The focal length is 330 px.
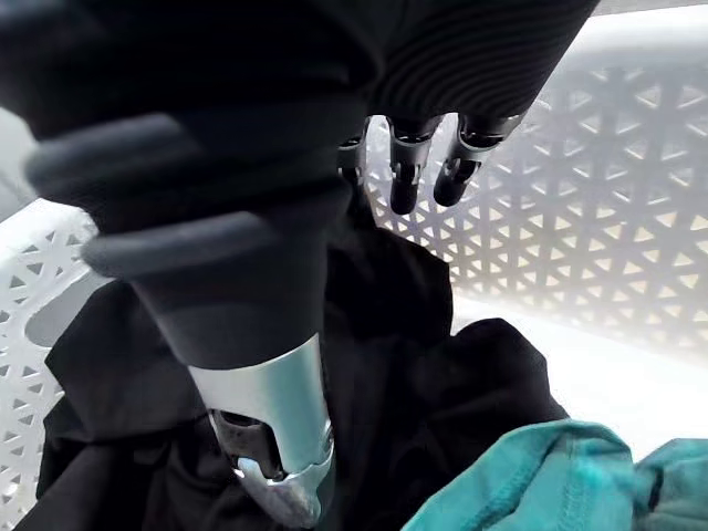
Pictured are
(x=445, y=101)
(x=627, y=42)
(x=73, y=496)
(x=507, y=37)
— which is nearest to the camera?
(x=507, y=37)

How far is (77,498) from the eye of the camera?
0.131m

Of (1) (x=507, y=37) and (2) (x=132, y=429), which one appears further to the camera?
(2) (x=132, y=429)

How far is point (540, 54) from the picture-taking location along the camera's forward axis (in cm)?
6.8

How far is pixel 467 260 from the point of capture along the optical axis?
239 millimetres

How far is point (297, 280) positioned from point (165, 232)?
0.84 inches

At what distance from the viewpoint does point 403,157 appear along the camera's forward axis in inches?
6.05

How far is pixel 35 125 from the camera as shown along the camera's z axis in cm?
4.4

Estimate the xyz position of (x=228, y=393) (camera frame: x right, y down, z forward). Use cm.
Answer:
(-2.3, 2.3, 6.5)

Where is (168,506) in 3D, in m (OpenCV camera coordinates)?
(-0.077, 0.100, 0.144)

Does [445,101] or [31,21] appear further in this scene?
[445,101]

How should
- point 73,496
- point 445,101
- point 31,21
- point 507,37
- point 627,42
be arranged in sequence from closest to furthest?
1. point 31,21
2. point 507,37
3. point 445,101
4. point 627,42
5. point 73,496

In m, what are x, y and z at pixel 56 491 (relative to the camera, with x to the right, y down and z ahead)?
(-0.117, 0.087, 0.131)

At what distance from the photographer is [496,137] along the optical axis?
11.3 centimetres

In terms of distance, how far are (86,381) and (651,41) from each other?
252 millimetres

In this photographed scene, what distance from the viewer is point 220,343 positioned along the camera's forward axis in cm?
6.0

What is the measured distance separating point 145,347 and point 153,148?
14.6 centimetres

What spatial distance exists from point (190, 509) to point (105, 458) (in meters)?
0.044

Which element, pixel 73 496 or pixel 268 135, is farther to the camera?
pixel 73 496

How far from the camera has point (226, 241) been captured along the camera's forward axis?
49 mm

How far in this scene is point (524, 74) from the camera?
0.241ft

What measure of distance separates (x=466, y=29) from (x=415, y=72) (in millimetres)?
13
